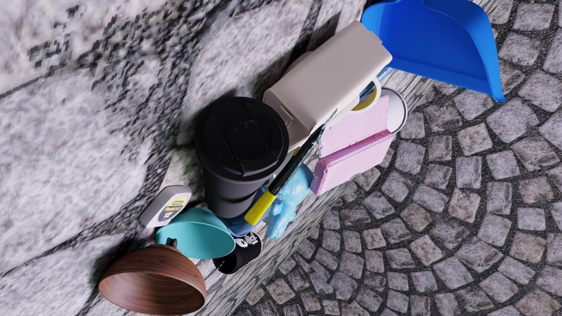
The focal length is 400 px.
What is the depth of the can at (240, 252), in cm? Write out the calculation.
Opposite edges: (216, 268), (259, 237)
Real size across the view ≈ 13.5 cm
Apparent size = √((259 - 216)² + (268 - 237)²) = 53 px
Distance from the camera = focal length · real size / apparent size = 400 · 13.5 / 53 = 101.9 cm
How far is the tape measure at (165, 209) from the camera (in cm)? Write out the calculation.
Opposite edges: (145, 227), (186, 187)
Real size across the view ≈ 7.8 cm
Apparent size = √((186 - 145)² + (227 - 187)²) = 57 px
Distance from the camera = focal length · real size / apparent size = 400 · 7.8 / 57 = 54.7 cm
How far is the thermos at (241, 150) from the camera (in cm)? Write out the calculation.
Opposite edges: (236, 96), (236, 216)
Real size across the view ≈ 15.9 cm
Apparent size = 216 - 96 = 120 px
Distance from the camera = focal length · real size / apparent size = 400 · 15.9 / 120 = 53.0 cm
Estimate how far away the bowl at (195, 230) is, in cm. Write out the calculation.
Opposite edges: (155, 237), (233, 237)
Real size across the view ≈ 12.2 cm
Apparent size = 233 - 155 = 78 px
Distance from the camera = focal length · real size / apparent size = 400 · 12.2 / 78 = 62.6 cm
